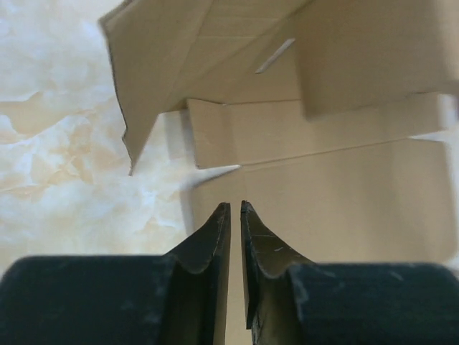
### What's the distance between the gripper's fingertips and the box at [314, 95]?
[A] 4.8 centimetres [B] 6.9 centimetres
B

